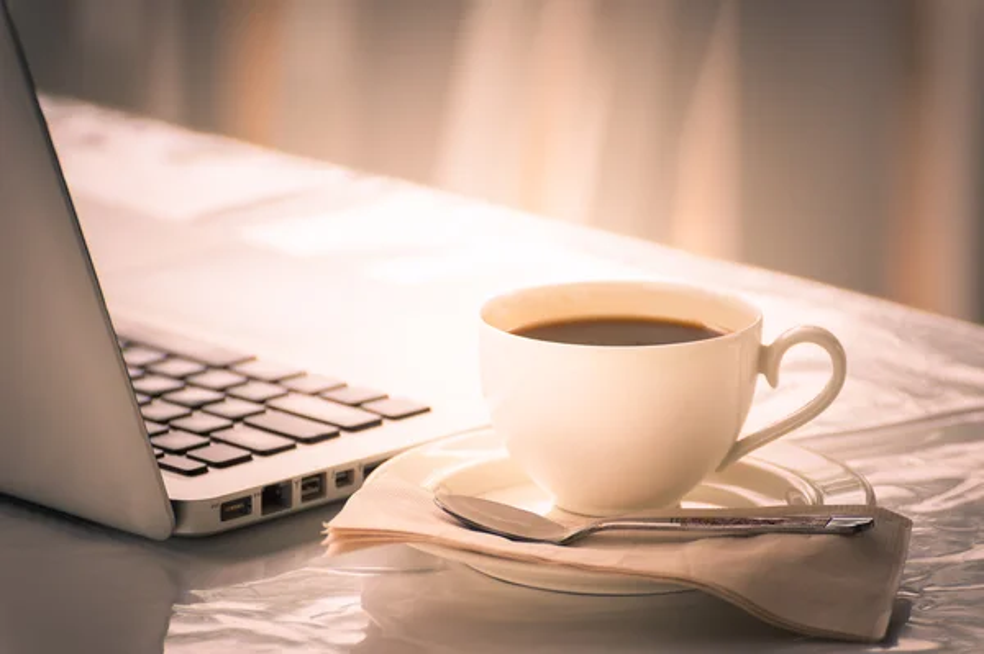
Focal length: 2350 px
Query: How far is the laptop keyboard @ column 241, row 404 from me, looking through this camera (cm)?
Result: 82.5
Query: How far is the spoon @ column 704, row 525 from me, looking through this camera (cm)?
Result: 69.4
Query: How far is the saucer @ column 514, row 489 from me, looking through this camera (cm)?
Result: 78.2
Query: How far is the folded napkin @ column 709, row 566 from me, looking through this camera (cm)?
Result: 66.5
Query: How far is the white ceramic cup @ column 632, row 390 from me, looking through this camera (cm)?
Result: 71.4
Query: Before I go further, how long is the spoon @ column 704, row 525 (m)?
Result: 0.128
